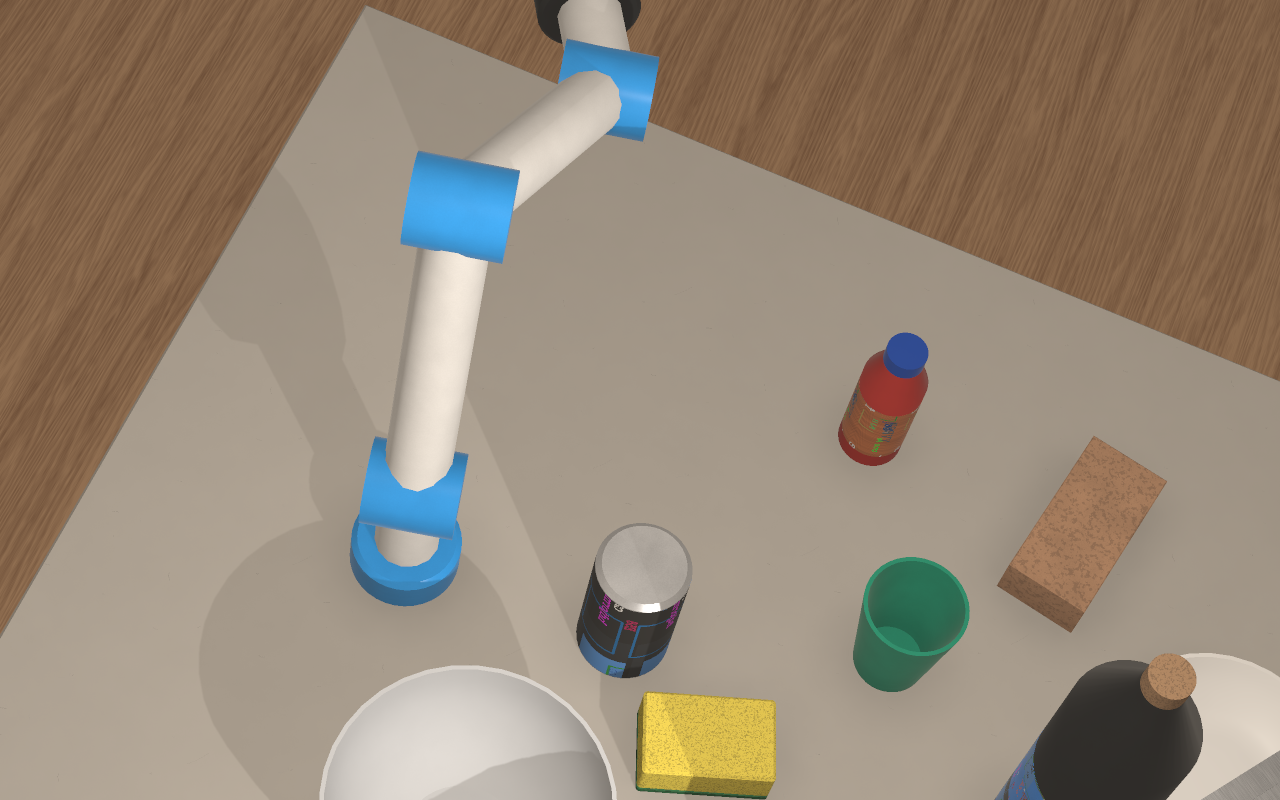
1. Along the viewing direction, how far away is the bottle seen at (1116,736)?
Around 5.5 feet.
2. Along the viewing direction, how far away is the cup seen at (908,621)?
Around 6.4 feet.
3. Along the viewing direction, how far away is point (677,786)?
Around 6.2 feet.
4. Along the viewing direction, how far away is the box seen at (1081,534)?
Around 6.5 feet.
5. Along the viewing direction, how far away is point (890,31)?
Around 10.2 feet.
